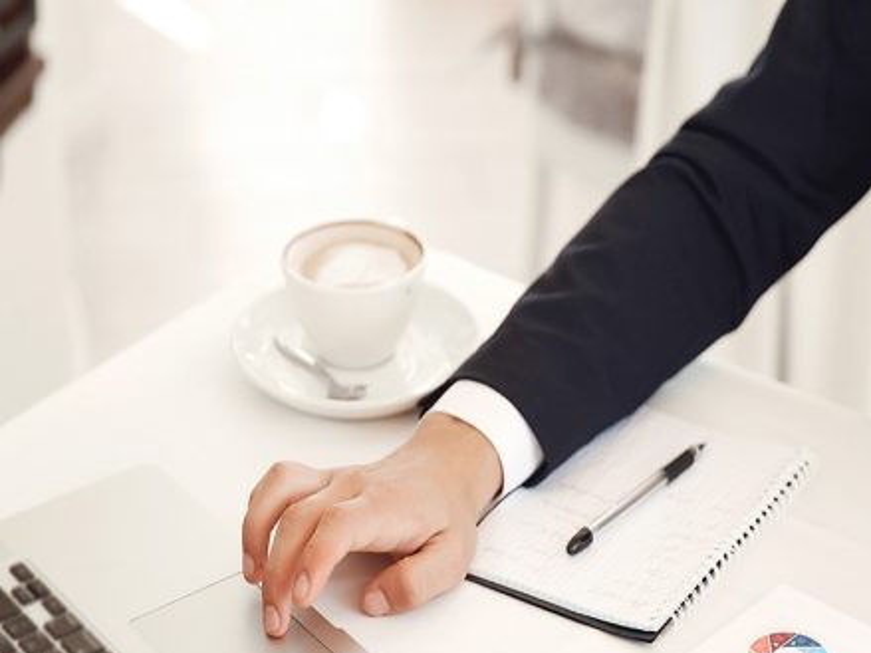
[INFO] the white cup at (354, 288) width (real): 0.09 m
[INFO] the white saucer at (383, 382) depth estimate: 1.54 m
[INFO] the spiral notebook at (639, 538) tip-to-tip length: 0.20 m
